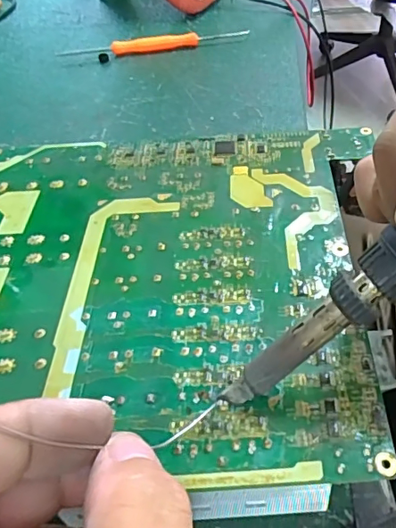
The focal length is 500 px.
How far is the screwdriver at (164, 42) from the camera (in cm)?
46.0
